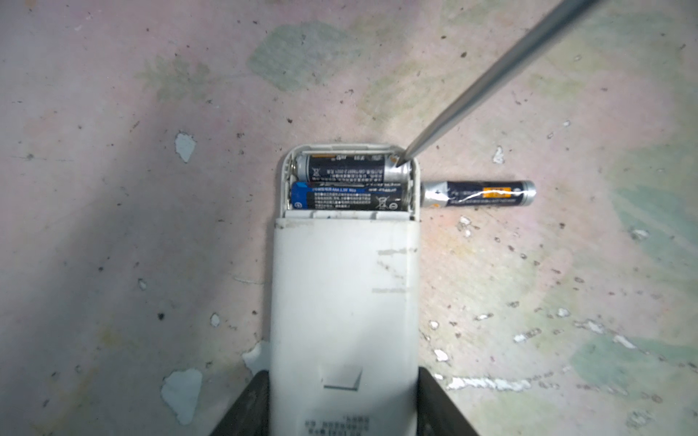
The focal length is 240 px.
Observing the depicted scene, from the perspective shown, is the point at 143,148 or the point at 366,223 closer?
the point at 366,223

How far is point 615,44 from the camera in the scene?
0.105 meters

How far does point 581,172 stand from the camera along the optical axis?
0.336 feet

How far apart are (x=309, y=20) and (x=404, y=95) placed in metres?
0.055

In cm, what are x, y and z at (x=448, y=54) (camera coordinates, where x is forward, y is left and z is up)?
(10.8, -4.8, 7.6)

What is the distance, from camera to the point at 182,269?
10.7cm

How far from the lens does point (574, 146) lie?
0.103 metres

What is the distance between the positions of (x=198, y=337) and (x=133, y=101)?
0.346 feet

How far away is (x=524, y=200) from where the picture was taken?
98 mm

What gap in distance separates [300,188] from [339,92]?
0.159ft

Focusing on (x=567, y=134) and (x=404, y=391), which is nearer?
(x=404, y=391)

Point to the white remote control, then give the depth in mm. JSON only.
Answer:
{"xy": [344, 302], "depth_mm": 83}

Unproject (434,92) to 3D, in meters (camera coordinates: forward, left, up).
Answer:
(0.107, -0.042, 0.060)

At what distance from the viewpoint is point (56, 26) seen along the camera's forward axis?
11.8cm

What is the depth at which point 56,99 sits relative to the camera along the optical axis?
4.54 inches

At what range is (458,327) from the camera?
10.0cm

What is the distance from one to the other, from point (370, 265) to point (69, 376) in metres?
0.139
